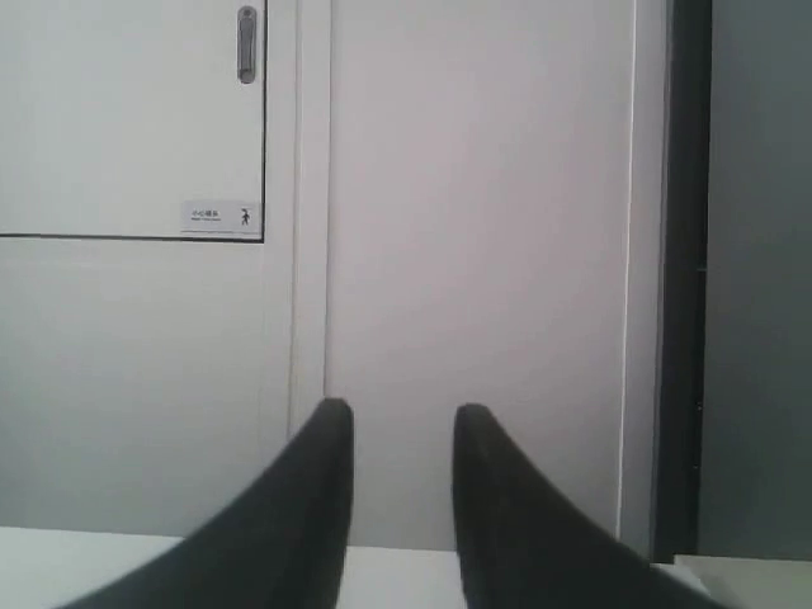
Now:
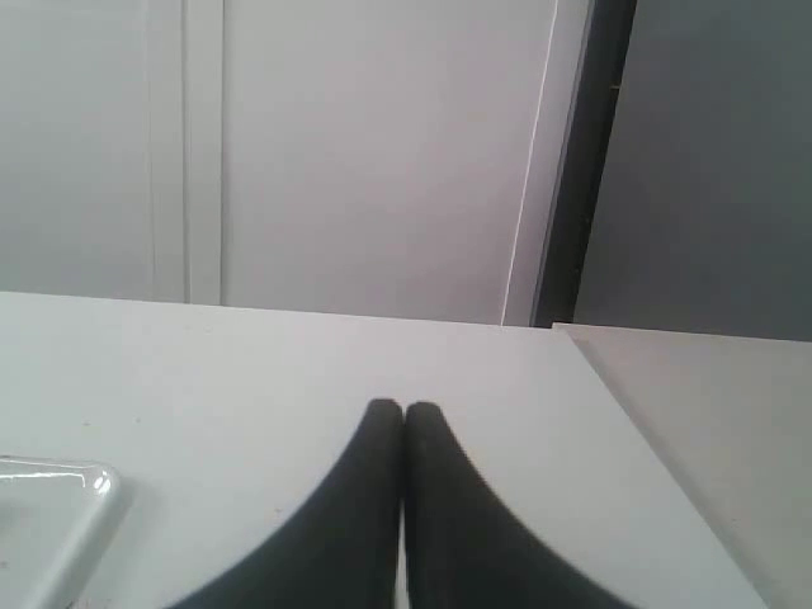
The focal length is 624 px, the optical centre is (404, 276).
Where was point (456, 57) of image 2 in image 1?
[544, 277]
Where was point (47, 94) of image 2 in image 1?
[185, 339]
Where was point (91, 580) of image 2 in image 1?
out of view
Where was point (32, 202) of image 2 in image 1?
[163, 436]
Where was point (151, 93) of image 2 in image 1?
[272, 331]
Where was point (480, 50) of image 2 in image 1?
[567, 269]
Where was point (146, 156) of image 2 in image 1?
[265, 387]
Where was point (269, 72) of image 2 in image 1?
[374, 305]
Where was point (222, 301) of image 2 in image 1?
hidden
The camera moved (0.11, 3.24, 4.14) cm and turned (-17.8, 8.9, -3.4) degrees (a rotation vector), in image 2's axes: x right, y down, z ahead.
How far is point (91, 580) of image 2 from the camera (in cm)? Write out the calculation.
In image 1: out of view, so can't triangulate
Depth by eye ≈ 36.1 cm
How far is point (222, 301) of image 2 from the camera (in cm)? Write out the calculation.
In image 1: hidden, so can't triangulate
Depth by eye ≈ 117.6 cm
